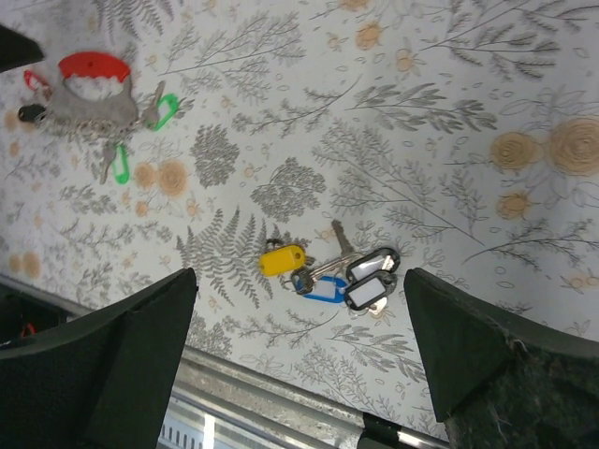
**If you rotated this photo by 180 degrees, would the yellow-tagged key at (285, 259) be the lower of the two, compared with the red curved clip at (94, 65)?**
no

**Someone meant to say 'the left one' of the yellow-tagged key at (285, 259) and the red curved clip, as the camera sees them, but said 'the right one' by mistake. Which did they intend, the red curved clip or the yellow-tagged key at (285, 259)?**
the red curved clip

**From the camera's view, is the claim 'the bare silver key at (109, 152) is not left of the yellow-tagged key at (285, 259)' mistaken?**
yes

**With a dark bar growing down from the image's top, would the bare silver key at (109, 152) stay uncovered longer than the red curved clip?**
yes

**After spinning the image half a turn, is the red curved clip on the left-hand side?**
no

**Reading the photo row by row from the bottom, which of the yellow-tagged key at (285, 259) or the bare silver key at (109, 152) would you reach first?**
the yellow-tagged key

